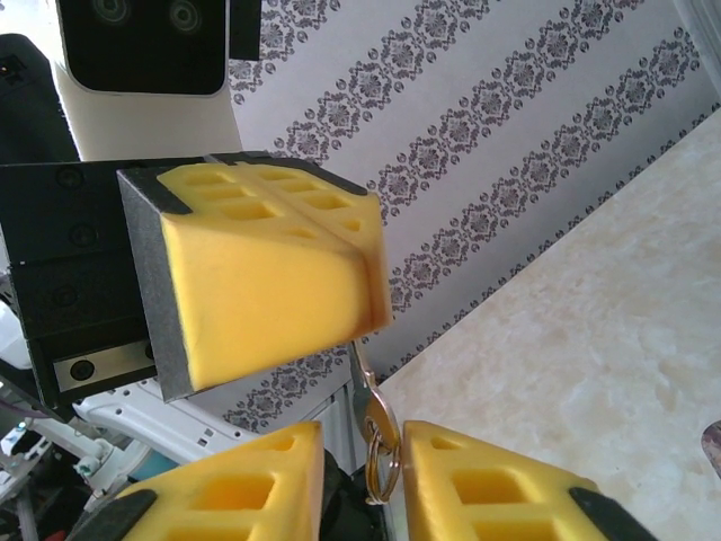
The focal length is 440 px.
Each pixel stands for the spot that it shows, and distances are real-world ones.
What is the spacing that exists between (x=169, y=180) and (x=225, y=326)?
0.040 meters

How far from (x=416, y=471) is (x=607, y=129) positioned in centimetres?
75.1

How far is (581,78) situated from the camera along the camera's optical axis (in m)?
0.647

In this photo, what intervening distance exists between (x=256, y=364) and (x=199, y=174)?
5.1cm

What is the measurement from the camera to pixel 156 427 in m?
0.417

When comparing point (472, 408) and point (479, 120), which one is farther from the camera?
point (479, 120)

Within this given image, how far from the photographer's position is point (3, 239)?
107 mm

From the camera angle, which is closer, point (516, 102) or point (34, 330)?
point (34, 330)

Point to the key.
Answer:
[376,408]

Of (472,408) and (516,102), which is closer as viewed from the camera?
(472,408)

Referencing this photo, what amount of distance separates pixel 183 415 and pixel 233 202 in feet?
1.303

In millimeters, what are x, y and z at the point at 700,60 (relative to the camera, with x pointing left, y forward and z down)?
(-505, 652, -319)

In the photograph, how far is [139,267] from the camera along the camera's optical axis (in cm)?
10.6

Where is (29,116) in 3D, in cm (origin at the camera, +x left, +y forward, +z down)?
(12.4, 16.4, -5.9)

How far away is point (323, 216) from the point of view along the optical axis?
9.0 cm

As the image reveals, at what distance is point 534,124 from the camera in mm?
662

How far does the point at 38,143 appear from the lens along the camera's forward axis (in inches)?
6.53

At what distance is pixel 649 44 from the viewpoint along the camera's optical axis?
0.639m
